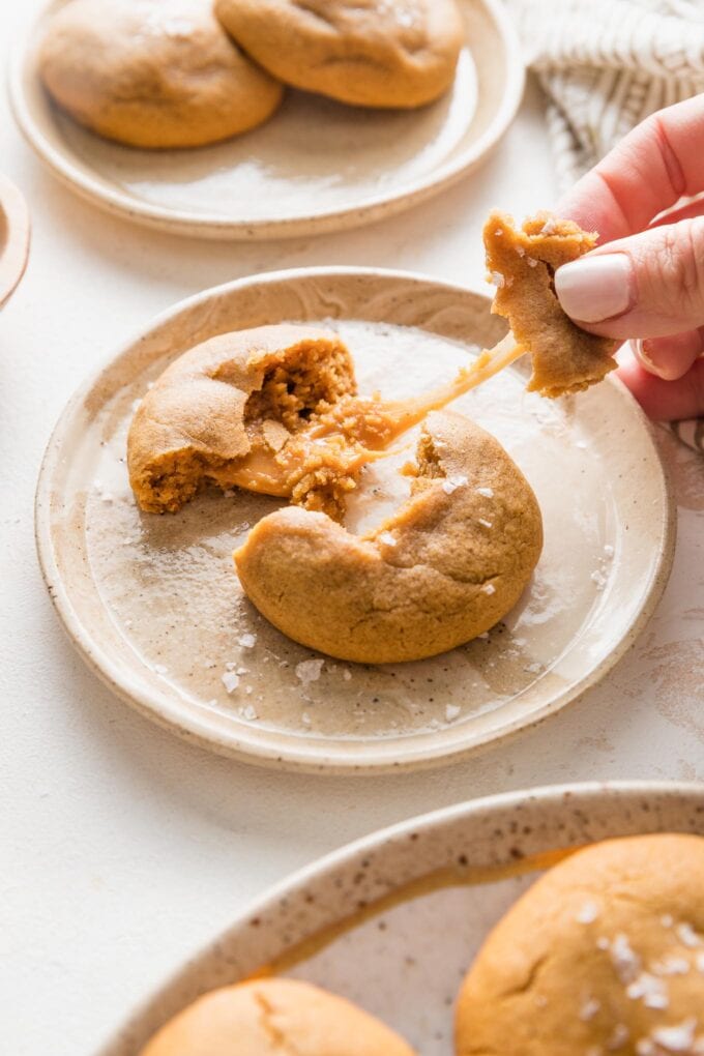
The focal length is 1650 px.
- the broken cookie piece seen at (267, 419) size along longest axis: 9.0 cm
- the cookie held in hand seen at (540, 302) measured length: 4.4 cm
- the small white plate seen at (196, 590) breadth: 15.2 cm
